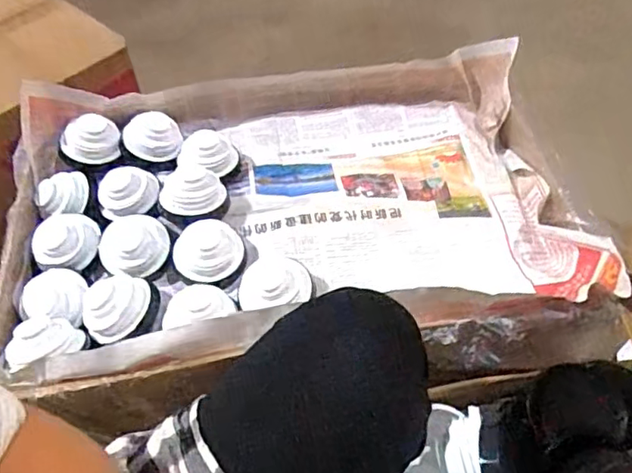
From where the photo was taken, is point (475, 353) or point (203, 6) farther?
point (203, 6)

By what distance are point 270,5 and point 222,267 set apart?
114.7cm

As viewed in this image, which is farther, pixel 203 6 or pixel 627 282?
pixel 203 6

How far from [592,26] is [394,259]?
115.8cm

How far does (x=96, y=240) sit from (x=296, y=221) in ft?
0.809

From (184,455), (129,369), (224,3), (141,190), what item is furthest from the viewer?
(224,3)

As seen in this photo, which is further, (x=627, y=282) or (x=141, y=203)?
(x=141, y=203)

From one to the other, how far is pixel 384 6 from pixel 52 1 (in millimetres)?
981

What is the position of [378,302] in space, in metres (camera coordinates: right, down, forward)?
(0.058, 0.062, 0.541)

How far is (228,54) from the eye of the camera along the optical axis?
5.669ft

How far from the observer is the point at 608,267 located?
62.9cm

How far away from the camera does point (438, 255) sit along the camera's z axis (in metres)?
0.738

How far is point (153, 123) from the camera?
791mm

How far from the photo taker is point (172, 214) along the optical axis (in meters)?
0.725

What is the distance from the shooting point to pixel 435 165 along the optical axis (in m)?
0.817

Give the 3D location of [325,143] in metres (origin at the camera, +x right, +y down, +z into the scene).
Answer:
(0.015, -0.136, 0.848)

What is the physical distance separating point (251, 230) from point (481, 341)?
0.311 m

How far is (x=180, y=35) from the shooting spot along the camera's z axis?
1.669m

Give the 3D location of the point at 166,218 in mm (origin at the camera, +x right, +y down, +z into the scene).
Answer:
(-186, -22, 732)

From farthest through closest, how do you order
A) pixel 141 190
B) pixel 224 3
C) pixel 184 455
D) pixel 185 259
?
pixel 224 3
pixel 141 190
pixel 185 259
pixel 184 455

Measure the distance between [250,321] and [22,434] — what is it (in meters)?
0.261

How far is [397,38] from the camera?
5.184 ft

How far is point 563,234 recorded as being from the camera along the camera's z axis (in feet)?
2.228
